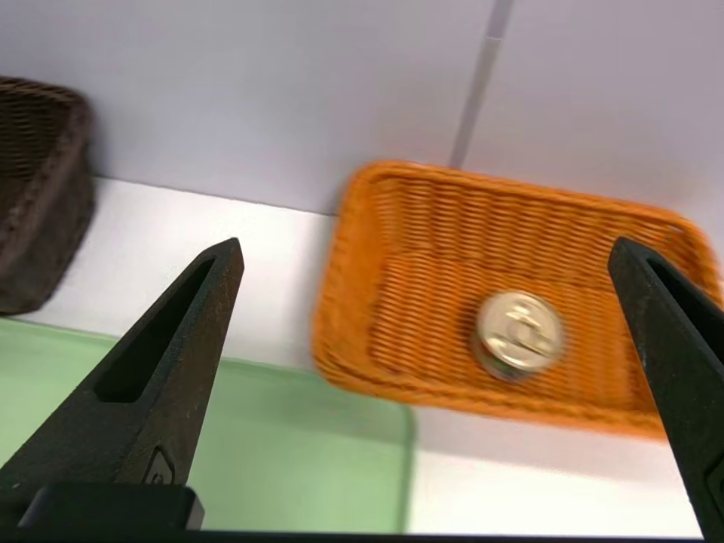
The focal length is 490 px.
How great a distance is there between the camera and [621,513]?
35.2 centimetres

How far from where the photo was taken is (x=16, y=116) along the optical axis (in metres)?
0.422

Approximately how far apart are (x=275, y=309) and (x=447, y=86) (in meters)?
0.231

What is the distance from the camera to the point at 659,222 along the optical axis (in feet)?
1.313

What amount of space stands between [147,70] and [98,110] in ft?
0.256

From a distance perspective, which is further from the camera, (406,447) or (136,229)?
(136,229)

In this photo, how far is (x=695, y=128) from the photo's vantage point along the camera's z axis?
0.339 metres

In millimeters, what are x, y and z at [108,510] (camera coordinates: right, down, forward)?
(-28, 27, 55)

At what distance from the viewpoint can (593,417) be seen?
0.993ft

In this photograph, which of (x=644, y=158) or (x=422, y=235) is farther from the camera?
(x=422, y=235)

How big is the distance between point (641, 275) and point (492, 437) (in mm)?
310

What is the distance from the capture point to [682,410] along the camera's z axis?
84mm

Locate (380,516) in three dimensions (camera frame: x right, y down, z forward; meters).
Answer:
(0.013, 0.172, 0.342)

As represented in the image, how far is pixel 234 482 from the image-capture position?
13.72 inches

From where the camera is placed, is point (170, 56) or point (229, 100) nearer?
point (170, 56)

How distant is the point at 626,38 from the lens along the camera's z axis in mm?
297

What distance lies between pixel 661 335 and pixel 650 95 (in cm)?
30.1

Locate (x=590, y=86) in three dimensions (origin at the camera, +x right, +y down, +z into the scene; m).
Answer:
(0.156, -0.127, 0.327)

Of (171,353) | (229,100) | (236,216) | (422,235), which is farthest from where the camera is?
(236,216)

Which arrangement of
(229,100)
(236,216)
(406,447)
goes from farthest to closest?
(236,216)
(229,100)
(406,447)

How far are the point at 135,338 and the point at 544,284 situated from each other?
16.79 inches

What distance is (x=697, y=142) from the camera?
348mm

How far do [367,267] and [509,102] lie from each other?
168 mm
